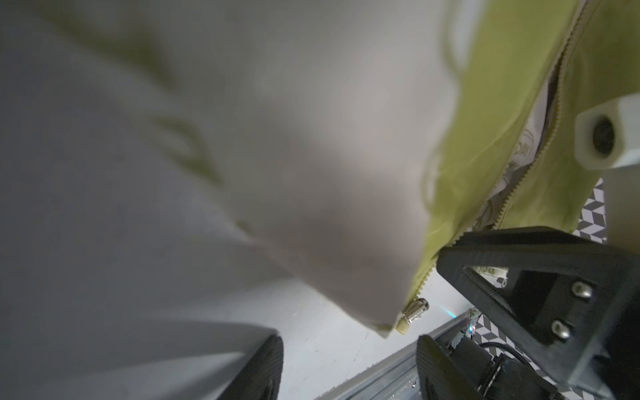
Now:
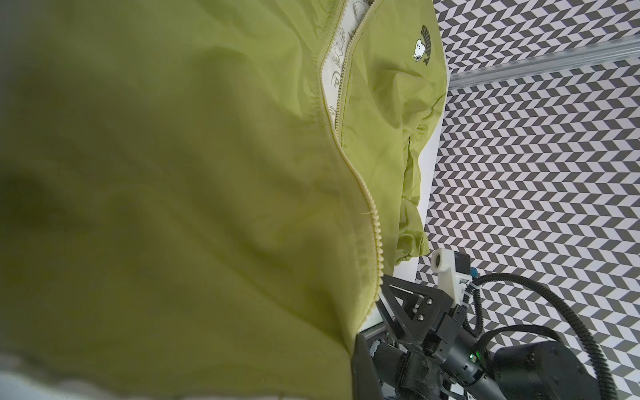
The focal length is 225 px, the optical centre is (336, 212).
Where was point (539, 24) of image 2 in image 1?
out of view
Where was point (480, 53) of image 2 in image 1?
out of view
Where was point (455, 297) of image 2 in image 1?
moved
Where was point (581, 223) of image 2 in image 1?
out of view
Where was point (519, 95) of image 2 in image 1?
out of view
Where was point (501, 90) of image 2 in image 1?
out of view
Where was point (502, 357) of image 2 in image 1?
moved
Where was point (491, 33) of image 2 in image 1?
out of view
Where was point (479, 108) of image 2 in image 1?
out of view
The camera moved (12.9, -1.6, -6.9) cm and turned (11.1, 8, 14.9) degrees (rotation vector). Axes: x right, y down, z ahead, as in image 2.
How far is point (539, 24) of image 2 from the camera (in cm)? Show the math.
Same point in image 1: out of view, so can't triangulate
Estimated depth ≈ 55.6 cm
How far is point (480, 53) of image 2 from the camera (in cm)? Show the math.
Same point in image 1: out of view, so can't triangulate
Estimated depth ≈ 67.2 cm
